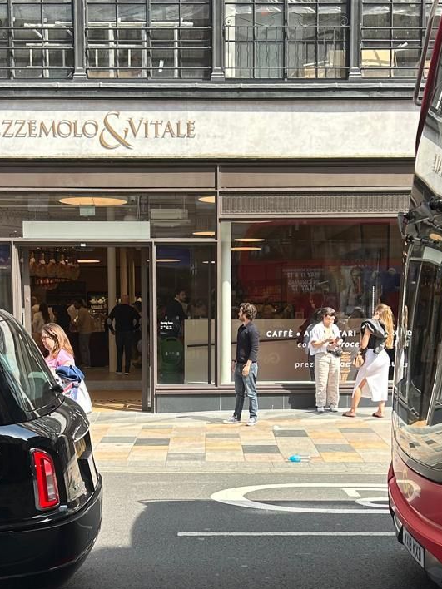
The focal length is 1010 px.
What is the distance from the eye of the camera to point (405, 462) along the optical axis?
633cm

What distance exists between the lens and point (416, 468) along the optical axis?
6.01 meters

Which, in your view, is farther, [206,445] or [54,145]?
[54,145]

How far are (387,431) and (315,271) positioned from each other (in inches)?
137

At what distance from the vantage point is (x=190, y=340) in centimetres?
1711

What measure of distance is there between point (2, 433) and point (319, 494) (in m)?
5.31

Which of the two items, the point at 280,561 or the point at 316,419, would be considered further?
the point at 316,419

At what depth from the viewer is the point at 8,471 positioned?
5.41 metres

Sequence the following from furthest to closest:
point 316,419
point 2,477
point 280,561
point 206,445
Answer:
point 316,419, point 206,445, point 280,561, point 2,477

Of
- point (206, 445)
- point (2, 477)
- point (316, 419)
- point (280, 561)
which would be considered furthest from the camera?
point (316, 419)

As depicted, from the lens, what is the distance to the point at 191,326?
17096mm

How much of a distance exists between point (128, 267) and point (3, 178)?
2583 mm

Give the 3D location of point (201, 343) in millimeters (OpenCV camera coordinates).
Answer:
(-323, 831, 17126)

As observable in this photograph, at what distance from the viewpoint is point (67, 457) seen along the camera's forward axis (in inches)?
228

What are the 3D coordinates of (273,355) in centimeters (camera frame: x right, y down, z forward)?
(88, 104, 1706)

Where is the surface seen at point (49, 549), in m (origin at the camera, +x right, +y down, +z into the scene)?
(-0.95, 1.41, 5.49)

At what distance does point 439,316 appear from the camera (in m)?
6.02

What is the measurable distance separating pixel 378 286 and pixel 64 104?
593cm

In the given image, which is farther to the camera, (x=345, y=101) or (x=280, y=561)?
(x=345, y=101)

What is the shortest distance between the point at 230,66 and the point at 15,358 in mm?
11818

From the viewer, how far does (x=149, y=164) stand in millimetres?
16875

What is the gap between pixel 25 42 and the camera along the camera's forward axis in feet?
55.5

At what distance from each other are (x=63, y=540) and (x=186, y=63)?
41.2ft
